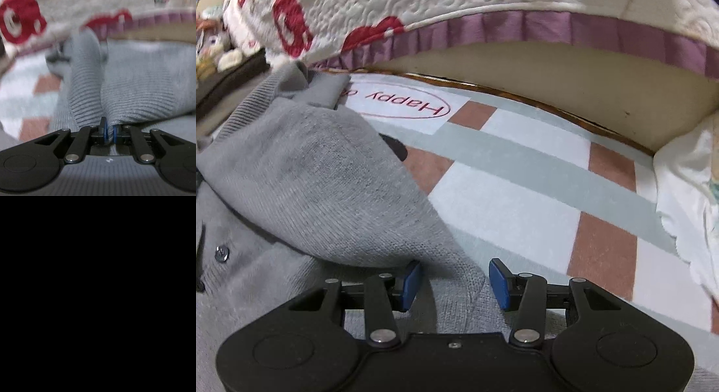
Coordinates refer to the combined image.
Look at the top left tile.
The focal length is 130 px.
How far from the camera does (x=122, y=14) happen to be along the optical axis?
35.6 cm

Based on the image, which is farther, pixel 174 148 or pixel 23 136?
pixel 23 136

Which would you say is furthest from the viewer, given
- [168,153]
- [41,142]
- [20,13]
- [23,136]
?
[20,13]

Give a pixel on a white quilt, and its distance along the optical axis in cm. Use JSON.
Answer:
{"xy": [73, 7], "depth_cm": 33.9}

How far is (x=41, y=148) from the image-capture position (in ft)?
0.224

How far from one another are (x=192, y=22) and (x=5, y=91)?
2.243ft

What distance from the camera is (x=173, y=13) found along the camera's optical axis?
33.0 centimetres

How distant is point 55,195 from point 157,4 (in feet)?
1.665

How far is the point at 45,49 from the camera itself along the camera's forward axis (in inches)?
16.71

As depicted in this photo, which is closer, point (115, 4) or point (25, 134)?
point (25, 134)

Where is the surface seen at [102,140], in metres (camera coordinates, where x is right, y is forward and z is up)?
(0.003, 0.097, -0.033)

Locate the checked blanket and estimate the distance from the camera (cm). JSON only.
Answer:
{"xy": [22, 94], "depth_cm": 25.5}

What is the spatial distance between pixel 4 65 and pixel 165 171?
1.604 feet

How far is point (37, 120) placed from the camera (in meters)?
0.201

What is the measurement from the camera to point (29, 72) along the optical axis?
31.9cm

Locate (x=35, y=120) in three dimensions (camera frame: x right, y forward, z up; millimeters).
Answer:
(-108, 202, -39)

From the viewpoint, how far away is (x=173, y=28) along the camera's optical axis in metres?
0.376

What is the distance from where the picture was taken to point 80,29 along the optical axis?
1.287ft

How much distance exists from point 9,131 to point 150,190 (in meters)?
0.235
